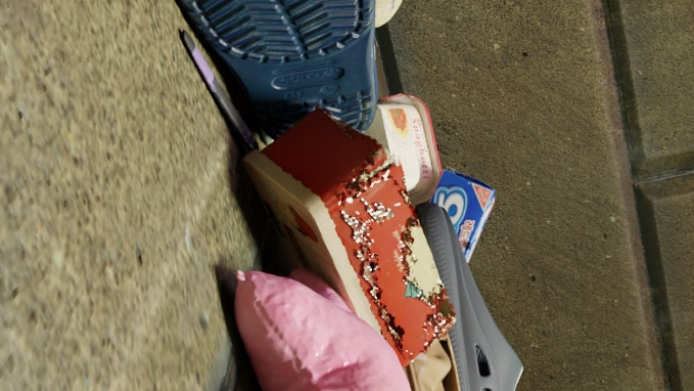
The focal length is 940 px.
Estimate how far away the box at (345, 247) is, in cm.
59.5
